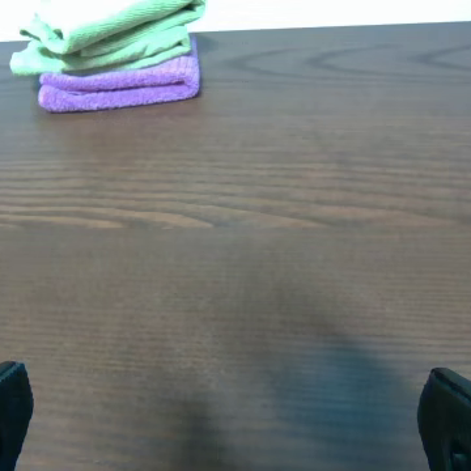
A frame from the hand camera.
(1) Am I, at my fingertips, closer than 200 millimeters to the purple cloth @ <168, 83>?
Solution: No
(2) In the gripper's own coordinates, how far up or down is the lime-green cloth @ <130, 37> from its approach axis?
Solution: Up: 6.5 centimeters.
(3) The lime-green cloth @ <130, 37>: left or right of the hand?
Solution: Left!
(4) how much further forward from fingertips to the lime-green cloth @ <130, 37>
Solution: Approx. 37.3 centimeters.
